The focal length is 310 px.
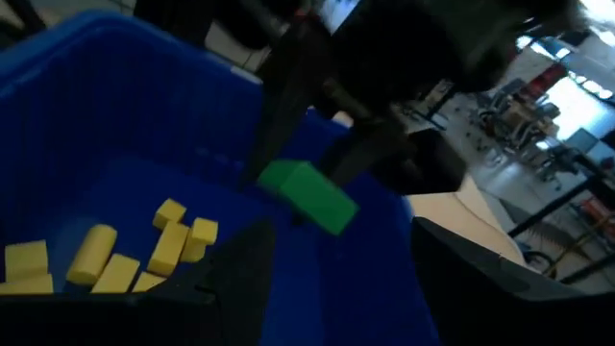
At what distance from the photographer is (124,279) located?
13.41 inches

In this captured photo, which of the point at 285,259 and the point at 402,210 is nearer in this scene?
the point at 402,210

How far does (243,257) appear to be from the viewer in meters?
0.071

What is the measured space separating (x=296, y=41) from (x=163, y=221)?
34.8 centimetres

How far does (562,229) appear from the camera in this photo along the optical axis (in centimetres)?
350.5

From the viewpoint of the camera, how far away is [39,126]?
0.977 feet

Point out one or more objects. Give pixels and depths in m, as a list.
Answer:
- green block (307,197): 0.125 m

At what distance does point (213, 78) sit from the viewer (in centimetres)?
41.4

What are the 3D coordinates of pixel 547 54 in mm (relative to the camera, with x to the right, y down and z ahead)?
(3834, -1938, 5015)

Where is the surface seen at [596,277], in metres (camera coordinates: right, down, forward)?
(3.044, 1.107, 3.301)

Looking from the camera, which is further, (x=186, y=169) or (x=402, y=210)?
(x=186, y=169)

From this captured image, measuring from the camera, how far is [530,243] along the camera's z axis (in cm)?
283.7

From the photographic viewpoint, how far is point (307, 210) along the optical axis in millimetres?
125

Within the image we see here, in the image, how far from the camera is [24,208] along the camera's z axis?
32.9cm

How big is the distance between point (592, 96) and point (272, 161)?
634.2 centimetres

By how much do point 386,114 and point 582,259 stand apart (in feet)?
14.485

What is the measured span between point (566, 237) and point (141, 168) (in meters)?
4.283

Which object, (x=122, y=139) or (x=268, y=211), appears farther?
(x=268, y=211)
